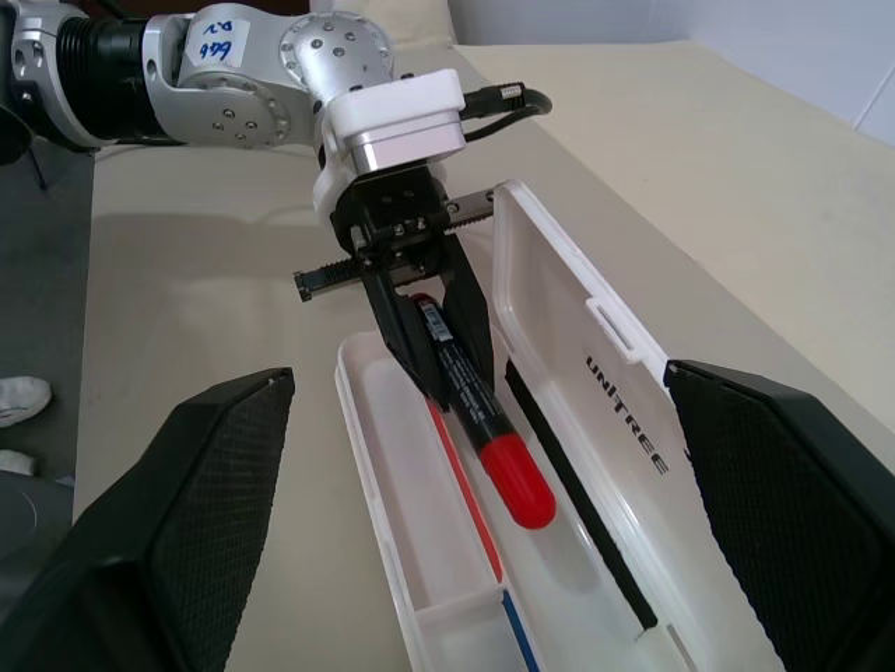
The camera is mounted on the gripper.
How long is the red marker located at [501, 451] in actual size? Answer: 10.8 cm
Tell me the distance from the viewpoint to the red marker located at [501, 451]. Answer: 20.1 cm
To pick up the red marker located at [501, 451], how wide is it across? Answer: 1.6 cm
